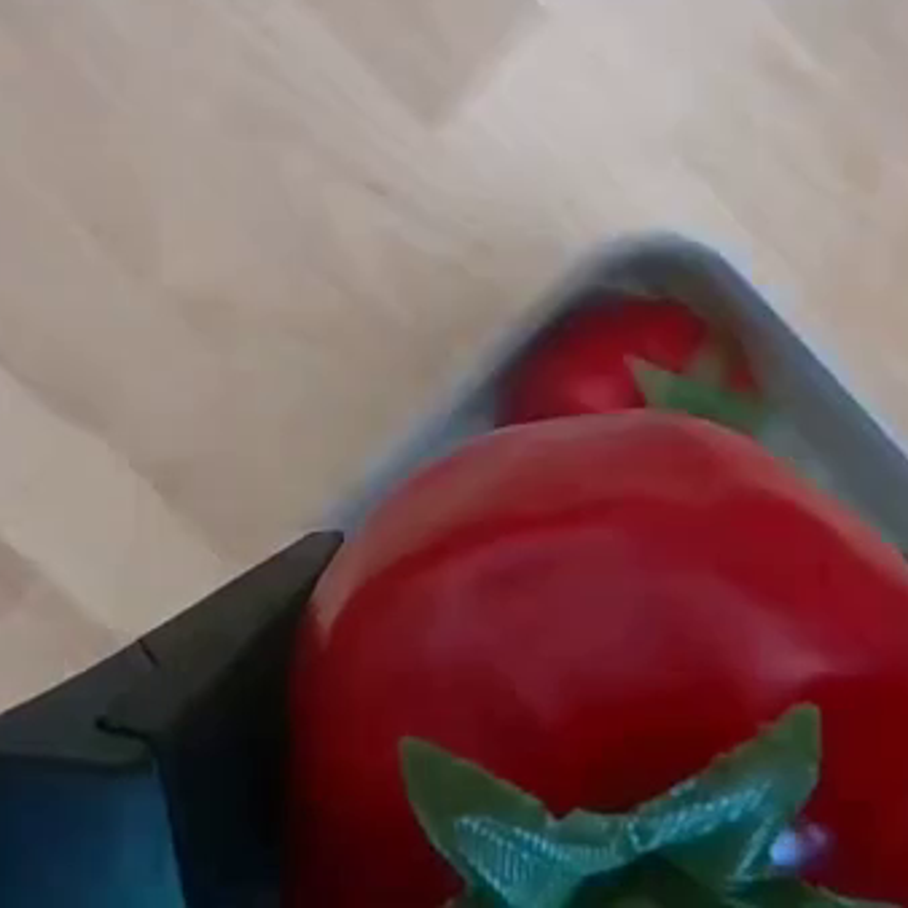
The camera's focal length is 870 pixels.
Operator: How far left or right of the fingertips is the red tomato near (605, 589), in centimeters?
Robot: 0.6cm left.
